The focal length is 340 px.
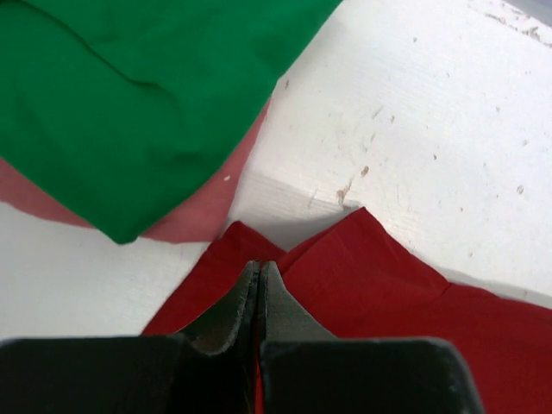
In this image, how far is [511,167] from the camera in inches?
12.89

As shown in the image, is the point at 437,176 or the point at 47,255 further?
the point at 437,176

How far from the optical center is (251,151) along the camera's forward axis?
0.288 meters

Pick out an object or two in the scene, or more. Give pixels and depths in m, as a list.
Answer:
- green t-shirt (129,103): 0.195 m

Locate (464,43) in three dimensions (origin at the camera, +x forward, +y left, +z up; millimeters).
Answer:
(313, -172, 157)

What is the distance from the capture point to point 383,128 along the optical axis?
12.03 inches

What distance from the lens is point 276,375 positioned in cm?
3.1

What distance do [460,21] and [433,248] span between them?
215 millimetres

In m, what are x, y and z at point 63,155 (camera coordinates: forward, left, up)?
(0.182, 0.119, 0.030)

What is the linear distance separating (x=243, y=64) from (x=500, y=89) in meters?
0.264

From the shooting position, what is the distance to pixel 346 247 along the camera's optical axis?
0.972 ft

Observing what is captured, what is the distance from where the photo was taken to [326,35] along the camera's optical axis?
11.56 inches

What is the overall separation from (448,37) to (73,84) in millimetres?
313

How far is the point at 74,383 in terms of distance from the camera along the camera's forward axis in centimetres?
3.1

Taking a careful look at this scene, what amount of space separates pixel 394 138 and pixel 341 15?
0.118m

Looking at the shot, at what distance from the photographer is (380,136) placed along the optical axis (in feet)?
1.002

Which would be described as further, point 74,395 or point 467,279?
point 467,279
